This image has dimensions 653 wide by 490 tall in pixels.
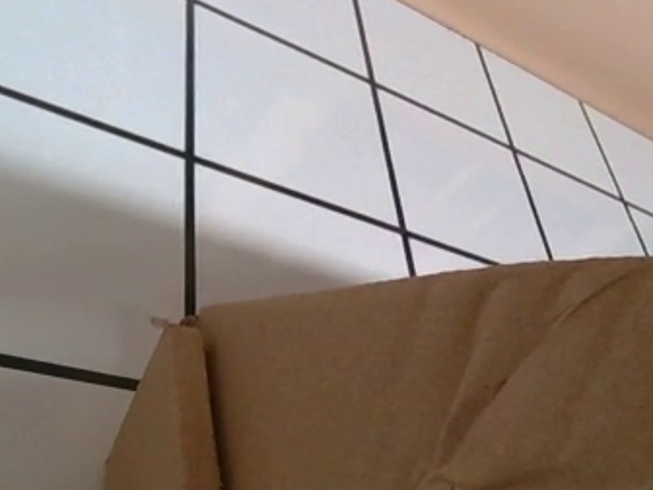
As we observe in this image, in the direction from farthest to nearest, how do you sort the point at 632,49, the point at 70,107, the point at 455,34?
the point at 632,49
the point at 455,34
the point at 70,107

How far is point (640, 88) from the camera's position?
600 millimetres

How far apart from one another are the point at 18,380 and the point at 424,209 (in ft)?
0.674

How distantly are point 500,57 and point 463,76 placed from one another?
66 millimetres

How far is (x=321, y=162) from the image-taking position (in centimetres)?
33.4

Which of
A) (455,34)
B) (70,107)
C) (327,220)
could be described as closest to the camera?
(70,107)

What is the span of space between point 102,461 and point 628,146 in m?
0.468

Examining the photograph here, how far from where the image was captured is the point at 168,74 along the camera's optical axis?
1.022 ft

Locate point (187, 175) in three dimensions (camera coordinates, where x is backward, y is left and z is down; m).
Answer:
(-0.283, 0.050, -0.025)

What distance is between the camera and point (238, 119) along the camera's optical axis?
0.320m

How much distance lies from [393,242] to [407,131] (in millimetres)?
84

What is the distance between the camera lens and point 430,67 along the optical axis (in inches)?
17.70

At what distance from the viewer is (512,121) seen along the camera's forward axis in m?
0.466

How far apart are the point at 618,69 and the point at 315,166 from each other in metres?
0.354

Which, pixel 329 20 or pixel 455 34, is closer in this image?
pixel 329 20

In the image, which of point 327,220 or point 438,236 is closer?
point 327,220

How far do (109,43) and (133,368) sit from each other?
5.56 inches

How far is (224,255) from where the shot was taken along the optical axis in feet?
0.883

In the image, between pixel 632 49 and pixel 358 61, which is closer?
pixel 358 61

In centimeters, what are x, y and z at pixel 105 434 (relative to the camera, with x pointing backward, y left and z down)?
(-20.4, 5.9, 5.1)

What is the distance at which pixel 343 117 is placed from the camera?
36.4 cm

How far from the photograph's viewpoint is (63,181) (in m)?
0.250

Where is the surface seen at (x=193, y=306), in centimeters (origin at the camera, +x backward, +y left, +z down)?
(-24.7, 4.2, 2.0)
